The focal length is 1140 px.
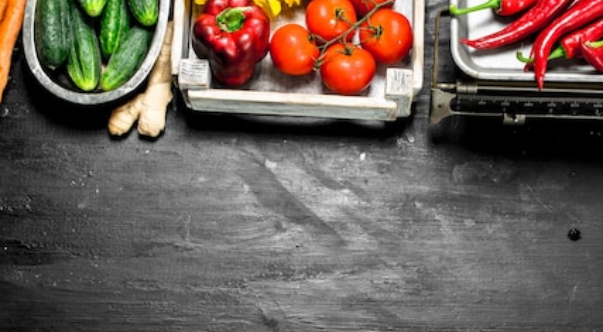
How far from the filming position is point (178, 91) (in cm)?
228

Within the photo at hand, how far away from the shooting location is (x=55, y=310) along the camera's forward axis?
2214 millimetres

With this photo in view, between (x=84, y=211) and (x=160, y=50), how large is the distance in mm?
355

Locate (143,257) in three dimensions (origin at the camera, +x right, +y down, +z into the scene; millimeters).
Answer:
(-311, 180, 2231)

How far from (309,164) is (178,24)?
377mm

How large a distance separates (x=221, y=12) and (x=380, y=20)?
0.29 meters

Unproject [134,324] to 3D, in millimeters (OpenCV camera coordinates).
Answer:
(-324, 308, 2207)

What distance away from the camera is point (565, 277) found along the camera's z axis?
2.19m

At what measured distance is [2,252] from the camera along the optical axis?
7.34 ft

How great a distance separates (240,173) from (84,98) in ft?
1.11

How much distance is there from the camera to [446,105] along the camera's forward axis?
214 centimetres

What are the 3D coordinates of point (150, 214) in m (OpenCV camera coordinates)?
(-0.30, 0.09, 2.24)

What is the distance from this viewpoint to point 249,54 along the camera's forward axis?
2.06 m

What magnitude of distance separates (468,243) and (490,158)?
173mm

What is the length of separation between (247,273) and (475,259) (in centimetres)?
44

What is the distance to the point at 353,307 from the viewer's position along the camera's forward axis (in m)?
2.19

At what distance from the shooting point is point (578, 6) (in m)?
2.04

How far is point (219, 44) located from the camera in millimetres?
2032
